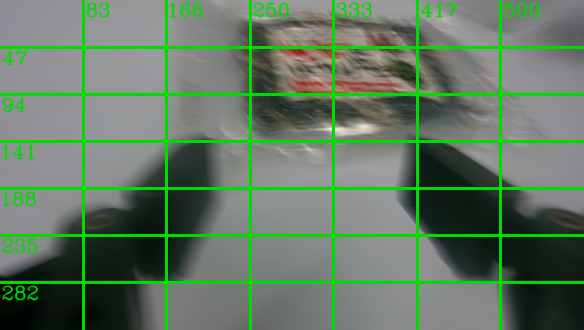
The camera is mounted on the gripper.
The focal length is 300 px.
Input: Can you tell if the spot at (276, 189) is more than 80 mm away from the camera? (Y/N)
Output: Y
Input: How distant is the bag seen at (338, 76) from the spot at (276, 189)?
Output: around 100 mm
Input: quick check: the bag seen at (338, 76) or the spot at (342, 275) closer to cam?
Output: the spot at (342, 275)
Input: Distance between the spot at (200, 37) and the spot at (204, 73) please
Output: around 53 mm
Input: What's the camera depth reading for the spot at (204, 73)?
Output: around 235 mm
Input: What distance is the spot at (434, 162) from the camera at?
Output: around 91 mm
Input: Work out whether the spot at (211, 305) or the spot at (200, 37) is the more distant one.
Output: the spot at (200, 37)
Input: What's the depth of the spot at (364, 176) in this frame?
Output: around 189 mm
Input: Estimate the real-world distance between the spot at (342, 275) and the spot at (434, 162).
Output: around 83 mm
